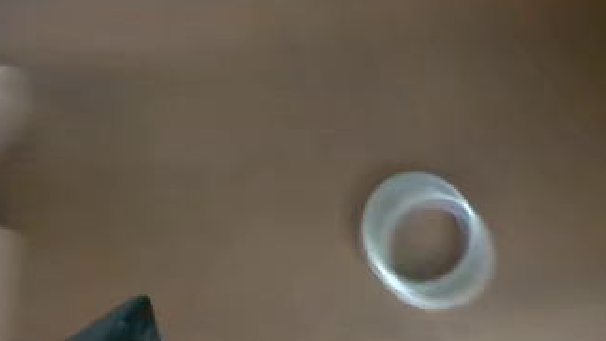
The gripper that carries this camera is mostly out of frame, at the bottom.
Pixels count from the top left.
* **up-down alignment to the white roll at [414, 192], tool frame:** down 20.1 cm
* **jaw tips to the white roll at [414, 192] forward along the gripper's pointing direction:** 35.3 cm
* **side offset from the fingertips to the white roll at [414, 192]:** right 1.8 cm
